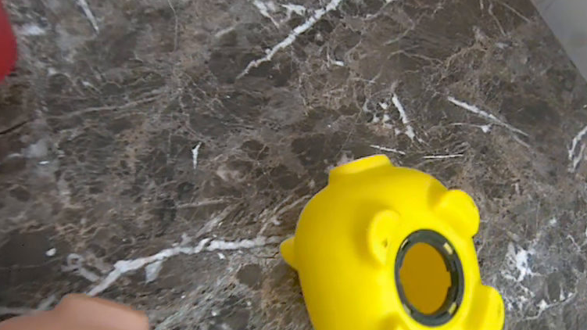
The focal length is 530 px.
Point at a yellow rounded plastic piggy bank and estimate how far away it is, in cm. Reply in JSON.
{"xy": [380, 252], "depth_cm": 24.9}
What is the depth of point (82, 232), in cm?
30.5
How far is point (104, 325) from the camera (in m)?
0.213
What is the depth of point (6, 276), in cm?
28.3
